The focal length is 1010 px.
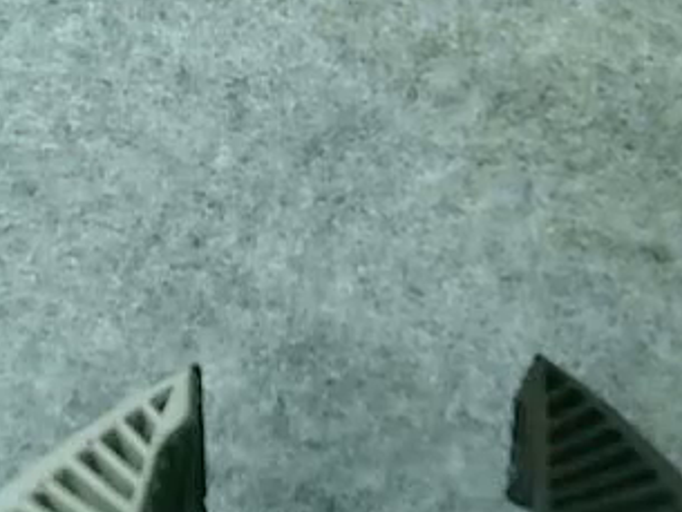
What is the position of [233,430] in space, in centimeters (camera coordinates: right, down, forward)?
(-1.8, 2.9, 16.9)

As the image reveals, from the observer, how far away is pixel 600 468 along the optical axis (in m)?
0.10

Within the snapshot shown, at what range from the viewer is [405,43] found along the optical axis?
0.623 ft

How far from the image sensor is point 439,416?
0.571 ft

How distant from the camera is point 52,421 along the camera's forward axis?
6.55 inches

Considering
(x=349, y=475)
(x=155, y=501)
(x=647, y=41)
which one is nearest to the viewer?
(x=155, y=501)

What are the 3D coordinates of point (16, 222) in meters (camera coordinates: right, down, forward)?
(-0.056, -0.006, 0.174)

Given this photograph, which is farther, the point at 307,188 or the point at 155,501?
the point at 307,188

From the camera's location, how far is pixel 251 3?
0.19 m

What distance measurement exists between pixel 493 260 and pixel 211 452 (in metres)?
0.06

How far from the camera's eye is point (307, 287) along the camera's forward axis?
0.579ft

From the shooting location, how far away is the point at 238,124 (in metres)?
0.18

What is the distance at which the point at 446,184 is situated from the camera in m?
0.18

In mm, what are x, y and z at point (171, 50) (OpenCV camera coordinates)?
(-31, -38, 184)

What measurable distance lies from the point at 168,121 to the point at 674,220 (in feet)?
0.31

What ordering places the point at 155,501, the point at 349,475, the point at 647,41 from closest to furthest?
the point at 155,501, the point at 349,475, the point at 647,41

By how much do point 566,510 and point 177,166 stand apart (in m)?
0.10

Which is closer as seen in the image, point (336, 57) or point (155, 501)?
point (155, 501)

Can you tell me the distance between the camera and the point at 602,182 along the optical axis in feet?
0.62

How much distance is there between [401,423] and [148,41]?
83 millimetres

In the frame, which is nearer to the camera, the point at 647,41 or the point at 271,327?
the point at 271,327

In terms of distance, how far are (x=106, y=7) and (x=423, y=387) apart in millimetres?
90
